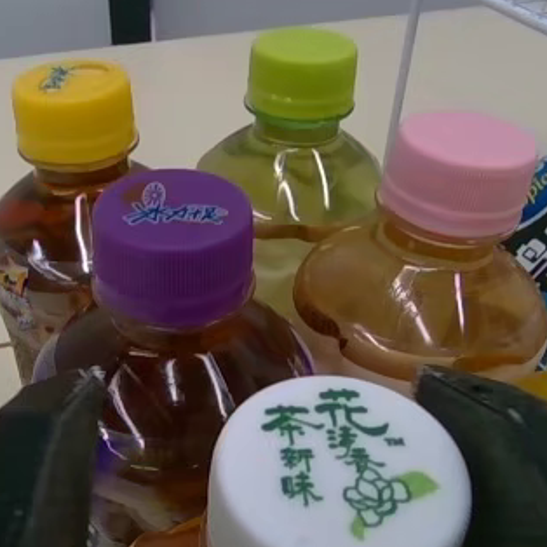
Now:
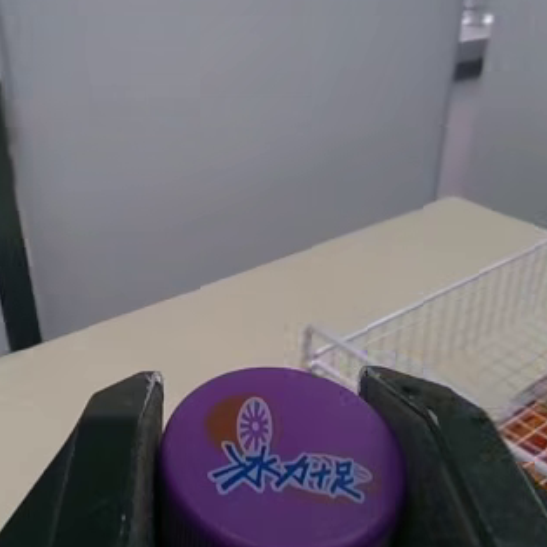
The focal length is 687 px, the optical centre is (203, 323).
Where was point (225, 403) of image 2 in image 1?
on the gripper
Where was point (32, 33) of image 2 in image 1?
out of view
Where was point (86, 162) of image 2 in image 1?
out of view
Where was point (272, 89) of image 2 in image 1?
out of view
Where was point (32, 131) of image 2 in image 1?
out of view
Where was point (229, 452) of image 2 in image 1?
on the gripper
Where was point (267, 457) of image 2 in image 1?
on the gripper
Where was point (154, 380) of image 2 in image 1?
on the gripper
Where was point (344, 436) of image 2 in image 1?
on the gripper
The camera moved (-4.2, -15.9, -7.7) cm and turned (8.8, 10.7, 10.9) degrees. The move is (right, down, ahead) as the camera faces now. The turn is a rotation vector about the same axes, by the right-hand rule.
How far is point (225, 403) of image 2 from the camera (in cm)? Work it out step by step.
Same point in image 1: it moves with the camera, so can't triangulate
Depth by eye ≈ 8.8 cm
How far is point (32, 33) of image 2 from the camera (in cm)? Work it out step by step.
Same point in image 1: out of view, so can't triangulate
Depth by eye ≈ 65.9 cm
